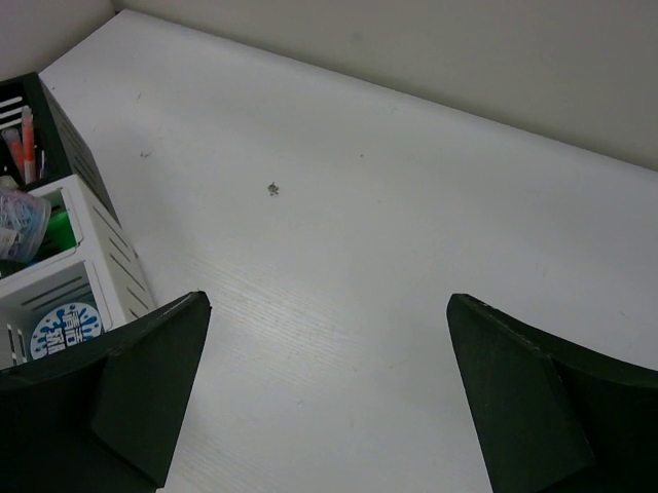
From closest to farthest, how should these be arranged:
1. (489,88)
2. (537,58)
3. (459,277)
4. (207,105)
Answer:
(459,277) < (537,58) < (489,88) < (207,105)

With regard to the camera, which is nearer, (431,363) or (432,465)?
(432,465)

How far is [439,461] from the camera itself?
36.7 cm

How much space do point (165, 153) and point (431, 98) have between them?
412 mm

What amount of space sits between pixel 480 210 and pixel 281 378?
0.320m

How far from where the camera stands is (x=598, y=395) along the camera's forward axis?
6.5cm

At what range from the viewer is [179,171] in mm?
555

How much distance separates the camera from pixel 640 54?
466mm

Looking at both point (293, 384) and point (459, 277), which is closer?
point (293, 384)

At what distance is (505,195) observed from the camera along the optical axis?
1.730ft

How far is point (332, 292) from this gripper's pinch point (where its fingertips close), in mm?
310

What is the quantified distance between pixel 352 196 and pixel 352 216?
0.102 ft

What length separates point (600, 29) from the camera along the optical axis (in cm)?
46.3

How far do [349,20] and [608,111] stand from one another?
0.379m

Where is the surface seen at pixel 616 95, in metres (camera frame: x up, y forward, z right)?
(0.191, 0.510, 0.371)

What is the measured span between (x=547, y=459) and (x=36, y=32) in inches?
35.16

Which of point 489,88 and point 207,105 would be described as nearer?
point 489,88

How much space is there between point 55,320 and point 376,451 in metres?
0.306

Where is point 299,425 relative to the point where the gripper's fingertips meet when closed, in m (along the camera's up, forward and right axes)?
(-0.152, 0.235, -0.024)

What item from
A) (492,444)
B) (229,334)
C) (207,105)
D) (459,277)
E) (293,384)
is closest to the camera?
(492,444)

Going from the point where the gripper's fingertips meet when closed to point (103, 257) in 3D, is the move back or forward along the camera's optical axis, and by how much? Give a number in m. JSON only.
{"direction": "forward", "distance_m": 0.186}

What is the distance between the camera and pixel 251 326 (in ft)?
1.435

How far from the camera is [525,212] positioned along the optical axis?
0.513 m

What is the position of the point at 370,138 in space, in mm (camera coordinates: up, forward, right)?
(154, 583, 65)

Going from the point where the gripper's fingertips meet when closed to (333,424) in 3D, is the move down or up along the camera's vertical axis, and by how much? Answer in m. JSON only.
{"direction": "down", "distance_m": 0.151}

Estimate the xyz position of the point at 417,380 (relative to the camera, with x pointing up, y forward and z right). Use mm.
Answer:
(-136, 405, 93)

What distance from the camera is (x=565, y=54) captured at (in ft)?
1.639
